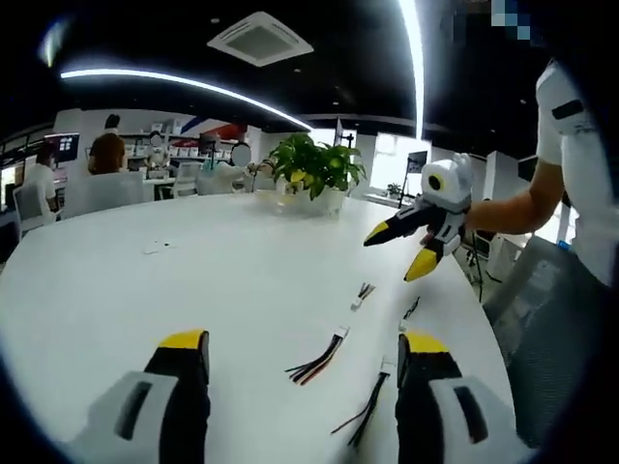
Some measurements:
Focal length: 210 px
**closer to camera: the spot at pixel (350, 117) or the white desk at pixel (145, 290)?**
white desk at pixel (145, 290)

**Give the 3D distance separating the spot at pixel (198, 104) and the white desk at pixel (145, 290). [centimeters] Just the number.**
586

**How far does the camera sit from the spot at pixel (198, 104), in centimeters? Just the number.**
398

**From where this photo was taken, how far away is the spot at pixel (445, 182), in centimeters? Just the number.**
22

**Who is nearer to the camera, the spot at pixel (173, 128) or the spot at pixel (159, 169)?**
spot at pixel (159, 169)

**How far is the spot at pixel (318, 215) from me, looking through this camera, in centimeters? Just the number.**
76

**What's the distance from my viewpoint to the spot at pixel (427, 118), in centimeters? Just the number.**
324

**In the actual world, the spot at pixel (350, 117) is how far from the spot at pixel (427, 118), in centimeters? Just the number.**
204

